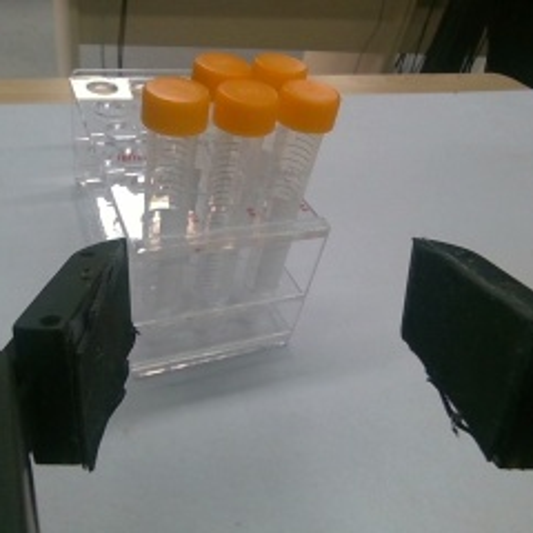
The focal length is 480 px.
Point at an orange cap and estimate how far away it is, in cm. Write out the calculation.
Position in the image: (176, 96)
Edge pixels: (143, 107), (207, 107)
Size in pixels = 207 − 143 = 64 px
True size ≈ 1.9 cm
Distance = focal length × true size ÷ size in pixels = 480 × 1.9 ÷ 64 = 14.2 cm
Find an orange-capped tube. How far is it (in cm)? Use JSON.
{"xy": [276, 67], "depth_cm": 17.5}
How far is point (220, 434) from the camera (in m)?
0.196
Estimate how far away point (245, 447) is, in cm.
19.4
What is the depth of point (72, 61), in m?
1.507
